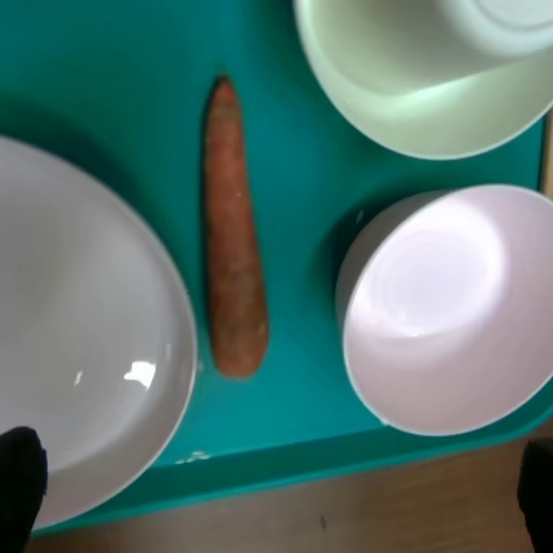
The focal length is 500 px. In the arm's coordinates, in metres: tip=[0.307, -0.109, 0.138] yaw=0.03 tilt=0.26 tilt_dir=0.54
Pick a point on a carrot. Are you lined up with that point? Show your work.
Carrot: at (237, 286)
Spot straight below the gripper: (213, 260)
Offset right in the picture ≈ 0.010 m
Offset up in the picture ≈ -0.011 m
Picture right, in the arm's axes = (cos(yaw), sin(yaw)) = (cos(0.03), sin(0.03)) = (1.000, 0.030)
Picture up, in the arm's axes = (-sin(yaw), cos(yaw)) = (-0.030, 1.000)
Move = offset right × picture right + offset up × picture up = 0.010 × (1.000, 0.030) + (-0.011) × (-0.030, 1.000) = (0.010, -0.011) m
Target = tip + move = (0.307, -0.109) + (0.010, -0.011) = (0.317, -0.120) m
Distance to move = √(0.010² + (-0.011)²) = 0.015 m
Lined up (within 0.02 m)? 0.015 < 0.02, so yes
